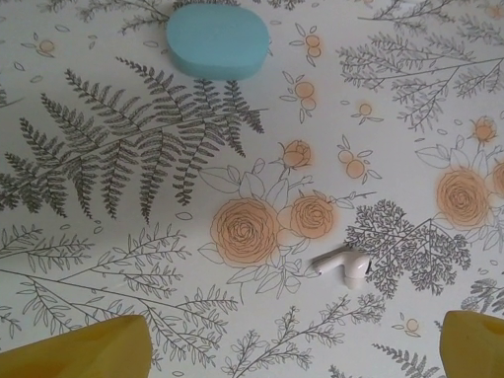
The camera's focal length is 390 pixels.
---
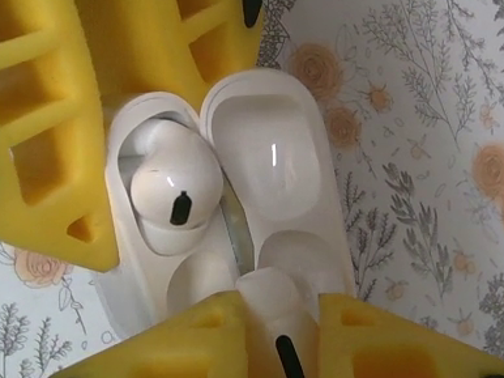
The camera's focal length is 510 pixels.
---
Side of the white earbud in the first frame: right.
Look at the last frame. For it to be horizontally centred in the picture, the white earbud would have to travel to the right.
